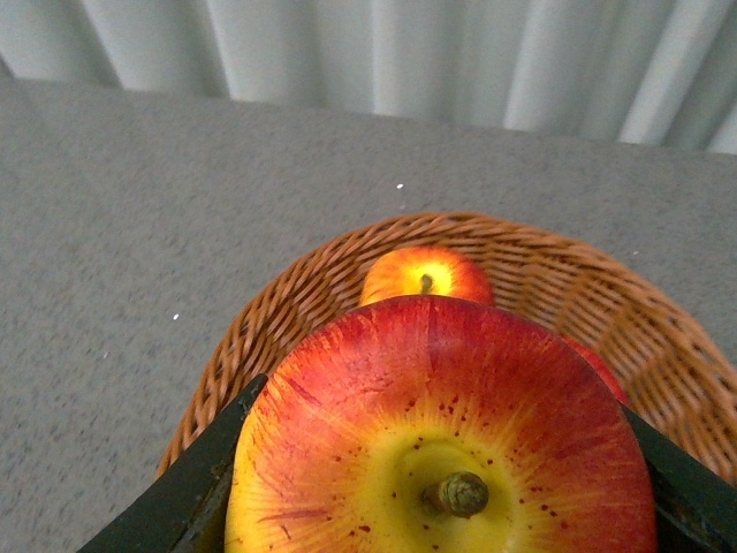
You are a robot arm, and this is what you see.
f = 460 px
1. How far off is the red held apple at (438, 461) from whoever took this picture in centimeters? Round it.
7 cm
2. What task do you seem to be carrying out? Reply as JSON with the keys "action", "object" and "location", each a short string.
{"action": "picking up or placing", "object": "apple", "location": "wicker basket"}
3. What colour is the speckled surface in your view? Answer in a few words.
Dark grey
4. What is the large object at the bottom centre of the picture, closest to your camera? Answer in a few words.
A red and yellow apple
5. In terms of depth, which comes first from the camera: the apple basket at (288, 298) or the spot at (410, 29)?
the apple basket at (288, 298)
